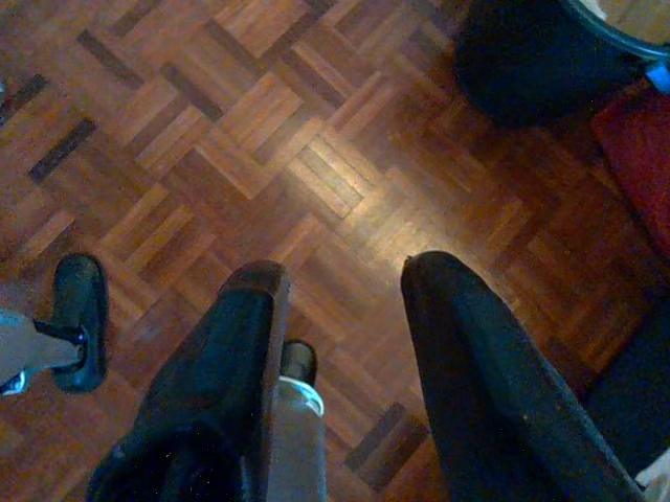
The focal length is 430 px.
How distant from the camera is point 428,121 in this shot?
674 mm

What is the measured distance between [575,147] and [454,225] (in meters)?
0.259

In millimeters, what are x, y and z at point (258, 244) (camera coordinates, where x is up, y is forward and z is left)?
(7, 645, 109)

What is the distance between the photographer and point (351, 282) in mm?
659

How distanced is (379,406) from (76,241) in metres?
0.527

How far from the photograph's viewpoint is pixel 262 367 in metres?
0.062

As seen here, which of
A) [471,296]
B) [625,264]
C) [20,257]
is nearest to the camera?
[471,296]

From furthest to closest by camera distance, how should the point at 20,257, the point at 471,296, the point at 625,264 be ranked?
the point at 625,264 > the point at 20,257 > the point at 471,296

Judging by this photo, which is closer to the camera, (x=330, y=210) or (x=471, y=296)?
(x=471, y=296)

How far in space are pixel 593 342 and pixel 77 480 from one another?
83.6 cm

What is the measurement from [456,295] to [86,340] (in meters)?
0.634

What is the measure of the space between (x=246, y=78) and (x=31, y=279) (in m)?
0.439

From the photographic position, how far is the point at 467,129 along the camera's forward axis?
68.4cm

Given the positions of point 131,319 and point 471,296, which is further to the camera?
point 131,319

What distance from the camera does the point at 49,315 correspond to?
621 mm

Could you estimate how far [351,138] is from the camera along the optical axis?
2.157 ft

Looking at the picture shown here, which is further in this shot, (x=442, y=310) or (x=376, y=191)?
(x=376, y=191)

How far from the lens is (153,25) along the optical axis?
0.642 metres

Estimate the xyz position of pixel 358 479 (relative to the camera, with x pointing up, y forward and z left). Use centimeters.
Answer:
(-36.1, 65.2, -4.7)

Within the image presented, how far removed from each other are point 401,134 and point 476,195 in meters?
0.158

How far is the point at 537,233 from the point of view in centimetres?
69.1

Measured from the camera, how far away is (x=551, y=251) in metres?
0.693

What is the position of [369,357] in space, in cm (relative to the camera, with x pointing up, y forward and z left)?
(-17.2, 66.0, -6.3)
